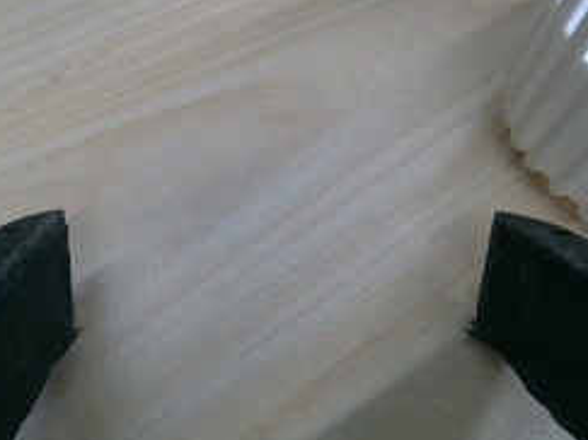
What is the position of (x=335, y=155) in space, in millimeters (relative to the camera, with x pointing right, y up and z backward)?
(10, 16, -131)

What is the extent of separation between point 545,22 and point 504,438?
83 millimetres

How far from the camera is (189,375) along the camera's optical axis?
10.5 cm

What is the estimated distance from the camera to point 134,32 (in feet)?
0.46

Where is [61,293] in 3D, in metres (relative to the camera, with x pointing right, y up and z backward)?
(-0.039, -0.012, -0.084)

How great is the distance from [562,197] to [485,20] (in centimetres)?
5.7

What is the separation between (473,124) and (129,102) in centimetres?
8.8

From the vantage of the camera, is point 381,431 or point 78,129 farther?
point 78,129

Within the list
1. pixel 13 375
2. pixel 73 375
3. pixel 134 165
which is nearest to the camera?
pixel 13 375

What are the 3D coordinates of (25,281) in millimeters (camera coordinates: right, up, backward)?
(-39, -9, -72)

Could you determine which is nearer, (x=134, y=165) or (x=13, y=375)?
(x=13, y=375)

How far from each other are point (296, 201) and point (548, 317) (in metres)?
0.06

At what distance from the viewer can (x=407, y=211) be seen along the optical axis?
0.13m

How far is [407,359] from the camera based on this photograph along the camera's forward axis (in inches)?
4.42

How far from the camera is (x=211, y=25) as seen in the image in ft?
0.47

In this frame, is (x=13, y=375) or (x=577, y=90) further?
(x=577, y=90)

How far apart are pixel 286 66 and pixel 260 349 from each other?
0.246ft

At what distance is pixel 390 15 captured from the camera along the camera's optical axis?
0.499ft

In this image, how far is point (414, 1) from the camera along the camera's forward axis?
15.5 cm

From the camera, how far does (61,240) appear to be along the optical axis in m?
0.08

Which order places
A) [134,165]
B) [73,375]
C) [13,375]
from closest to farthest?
[13,375], [73,375], [134,165]

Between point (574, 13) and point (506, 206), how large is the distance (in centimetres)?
4.5

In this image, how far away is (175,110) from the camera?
0.13 metres
